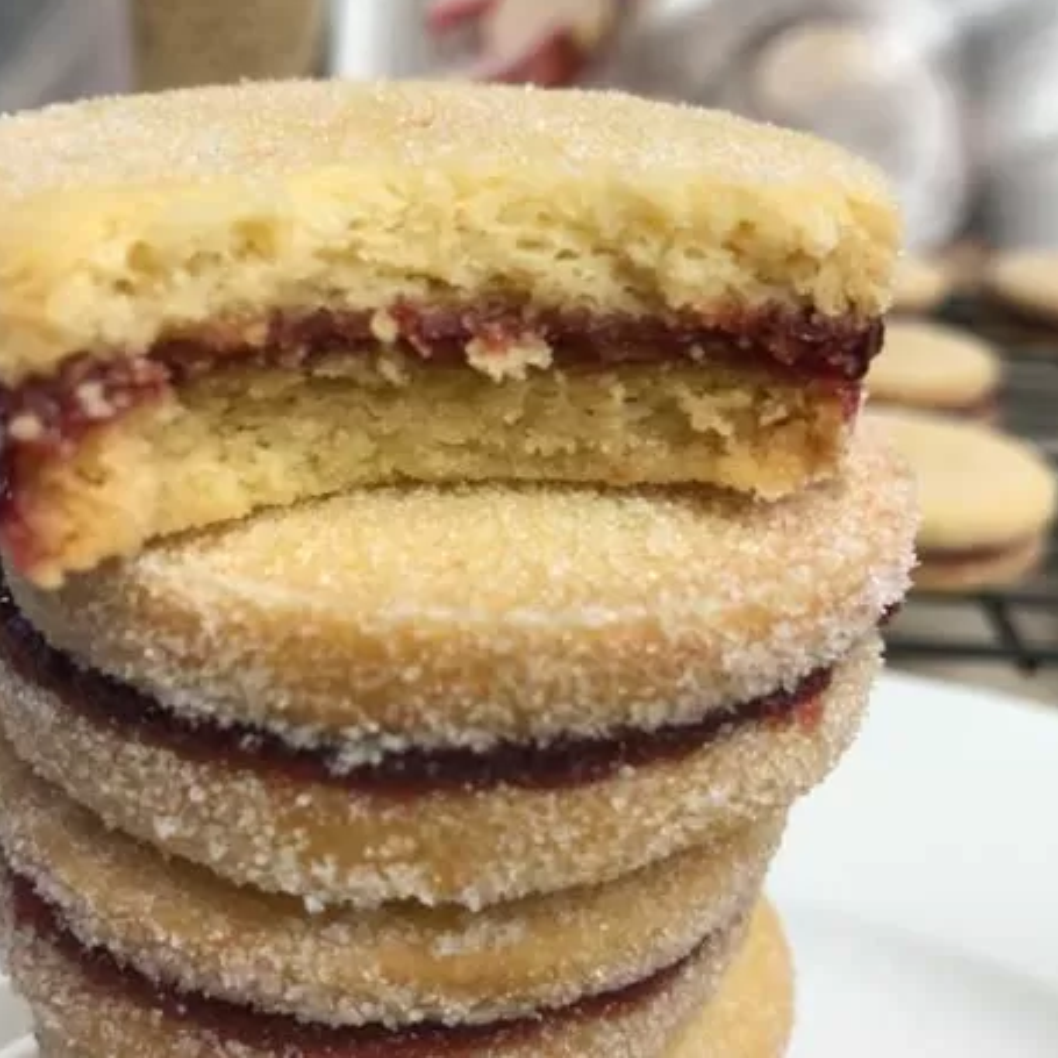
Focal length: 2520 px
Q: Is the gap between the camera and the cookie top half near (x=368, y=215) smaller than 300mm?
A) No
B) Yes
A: B)
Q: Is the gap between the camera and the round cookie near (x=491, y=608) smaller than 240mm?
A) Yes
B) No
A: A)
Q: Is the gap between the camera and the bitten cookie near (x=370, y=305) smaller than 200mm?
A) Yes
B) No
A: A)
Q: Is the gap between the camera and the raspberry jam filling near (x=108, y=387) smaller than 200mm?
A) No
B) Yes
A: B)
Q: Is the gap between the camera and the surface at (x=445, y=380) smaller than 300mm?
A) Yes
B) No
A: A)
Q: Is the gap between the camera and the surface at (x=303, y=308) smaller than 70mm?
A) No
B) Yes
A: A)
